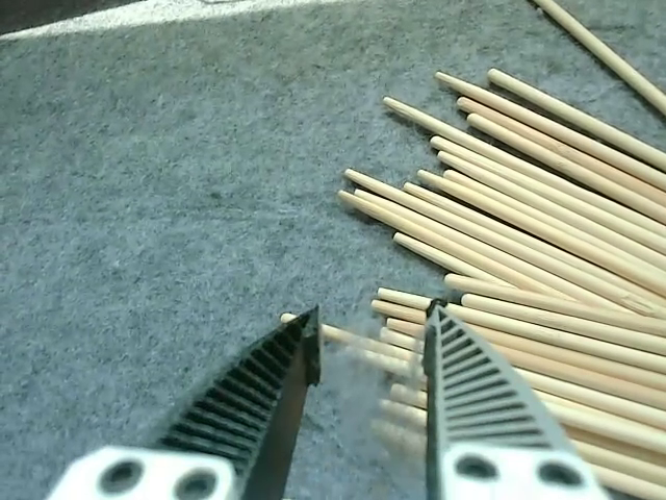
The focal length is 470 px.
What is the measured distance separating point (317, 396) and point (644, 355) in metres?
0.115

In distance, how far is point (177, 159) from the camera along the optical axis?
0.867 feet

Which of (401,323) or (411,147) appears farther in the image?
(411,147)

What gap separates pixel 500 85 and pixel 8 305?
275 millimetres

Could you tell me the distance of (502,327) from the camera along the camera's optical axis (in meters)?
0.172

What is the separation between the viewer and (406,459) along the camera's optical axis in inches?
6.56

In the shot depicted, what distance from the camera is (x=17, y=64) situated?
13.93 inches

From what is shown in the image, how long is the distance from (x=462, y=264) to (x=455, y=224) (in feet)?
0.060

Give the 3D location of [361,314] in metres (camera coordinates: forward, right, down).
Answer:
(0.195, 0.012, 0.027)

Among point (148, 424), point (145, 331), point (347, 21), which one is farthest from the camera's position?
point (347, 21)

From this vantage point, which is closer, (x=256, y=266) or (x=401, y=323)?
(x=401, y=323)

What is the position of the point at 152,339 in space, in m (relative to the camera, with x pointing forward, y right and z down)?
(0.217, -0.083, 0.041)

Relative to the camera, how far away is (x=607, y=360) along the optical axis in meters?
0.158

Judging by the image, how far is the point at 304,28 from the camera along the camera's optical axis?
286 mm

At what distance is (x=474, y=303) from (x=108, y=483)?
0.139 m

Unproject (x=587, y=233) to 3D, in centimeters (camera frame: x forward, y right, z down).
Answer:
(18.1, 9.8, -0.6)

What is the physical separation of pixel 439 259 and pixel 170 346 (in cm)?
12.5

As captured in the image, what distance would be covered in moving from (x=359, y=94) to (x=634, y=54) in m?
0.130

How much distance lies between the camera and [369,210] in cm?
20.9

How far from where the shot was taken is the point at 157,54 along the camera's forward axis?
313 mm

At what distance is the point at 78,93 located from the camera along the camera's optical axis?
31.6 centimetres

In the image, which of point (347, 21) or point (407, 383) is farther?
point (347, 21)

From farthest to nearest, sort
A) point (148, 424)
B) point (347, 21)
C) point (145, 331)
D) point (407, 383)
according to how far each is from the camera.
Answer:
point (347, 21)
point (145, 331)
point (148, 424)
point (407, 383)
